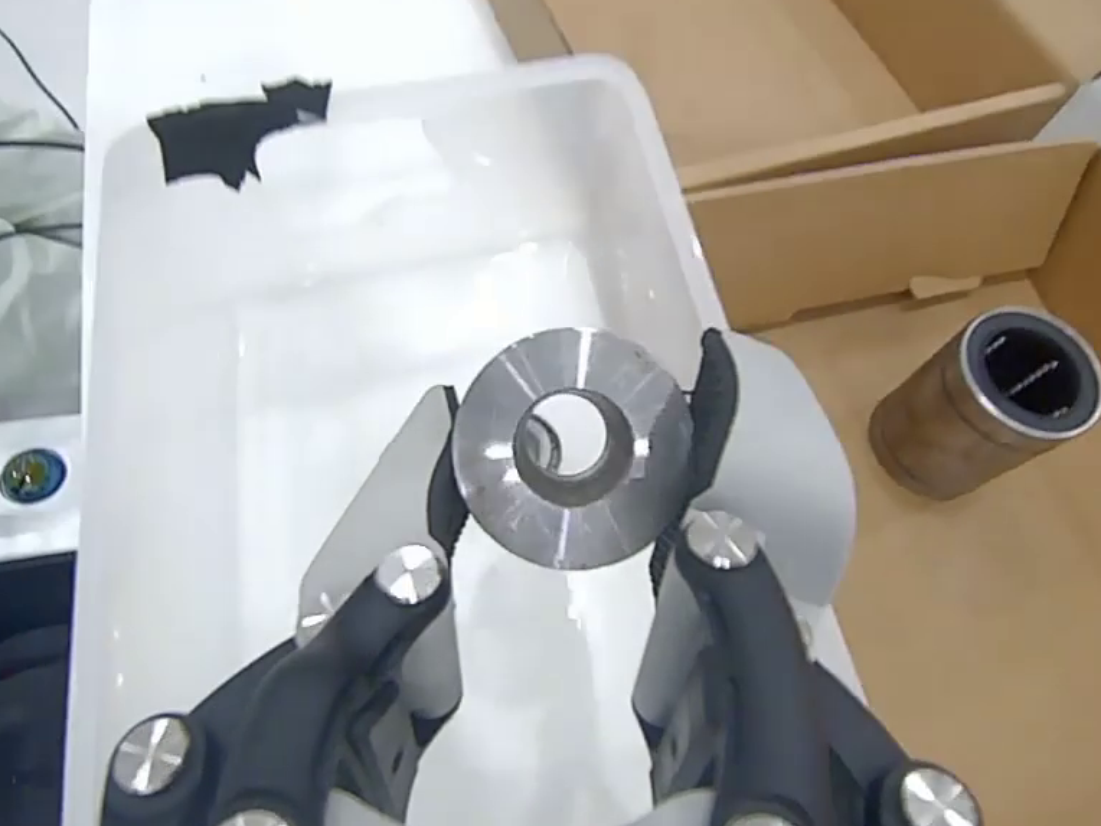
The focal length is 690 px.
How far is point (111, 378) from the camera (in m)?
0.226
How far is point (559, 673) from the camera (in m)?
0.258
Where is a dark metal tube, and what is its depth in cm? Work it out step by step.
Position in the image: (1015, 385)
Endpoints: (874, 455), (1088, 344)
Apparent size = √((1088 - 874)² + (455 - 344)²) = 241 px
Physical size ≈ 8.5 cm
Depth = focal length · physical size / apparent size = 690 · 8.5 / 241 = 24.3 cm
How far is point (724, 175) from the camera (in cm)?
26.9
